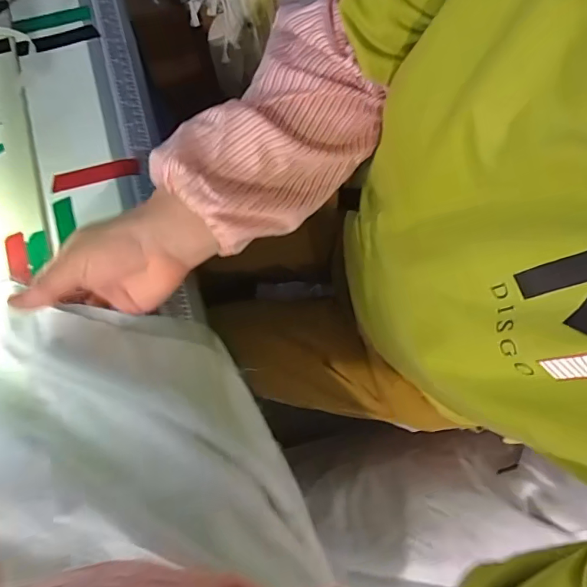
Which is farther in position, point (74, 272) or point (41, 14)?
point (41, 14)

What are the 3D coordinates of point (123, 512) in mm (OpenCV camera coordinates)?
(-118, 152, 311)

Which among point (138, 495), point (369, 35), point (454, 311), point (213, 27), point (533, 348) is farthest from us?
point (213, 27)

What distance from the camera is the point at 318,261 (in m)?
0.675

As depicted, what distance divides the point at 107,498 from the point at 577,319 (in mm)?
311

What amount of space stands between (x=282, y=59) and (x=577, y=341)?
0.273 m

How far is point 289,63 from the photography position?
1.075 feet

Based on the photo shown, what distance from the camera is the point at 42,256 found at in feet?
1.266

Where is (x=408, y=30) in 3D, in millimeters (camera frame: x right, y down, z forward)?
(74, -169, 282)

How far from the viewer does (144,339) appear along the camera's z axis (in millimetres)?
354

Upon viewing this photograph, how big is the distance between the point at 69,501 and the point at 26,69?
39.4cm

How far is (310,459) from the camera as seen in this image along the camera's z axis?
0.745 m

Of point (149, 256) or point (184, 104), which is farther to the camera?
point (184, 104)

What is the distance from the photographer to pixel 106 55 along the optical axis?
44.5 cm

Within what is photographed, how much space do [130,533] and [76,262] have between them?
18.7 cm

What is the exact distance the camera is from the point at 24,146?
41.6cm

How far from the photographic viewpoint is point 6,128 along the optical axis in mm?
415

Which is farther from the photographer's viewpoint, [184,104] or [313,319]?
[184,104]

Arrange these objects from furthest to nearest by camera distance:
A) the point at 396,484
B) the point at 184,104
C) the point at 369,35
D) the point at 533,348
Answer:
1. the point at 184,104
2. the point at 396,484
3. the point at 369,35
4. the point at 533,348

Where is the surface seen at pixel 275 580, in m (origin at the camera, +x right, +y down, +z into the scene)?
(-0.013, 0.212, 0.333)

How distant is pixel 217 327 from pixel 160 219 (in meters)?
0.250

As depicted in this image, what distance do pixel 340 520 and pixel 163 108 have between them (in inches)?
29.68

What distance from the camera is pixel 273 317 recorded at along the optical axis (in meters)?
0.551
